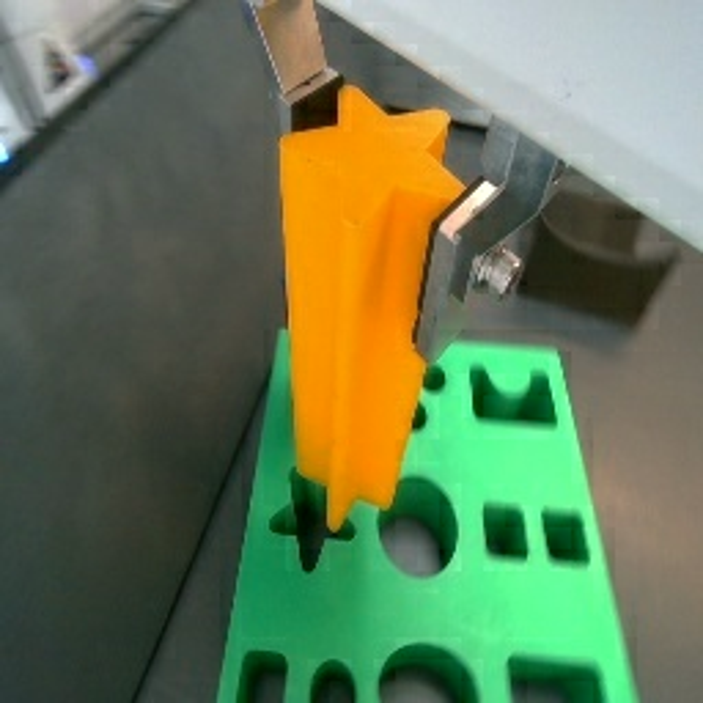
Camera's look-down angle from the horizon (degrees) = 51
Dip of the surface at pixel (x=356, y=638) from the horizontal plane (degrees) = 1
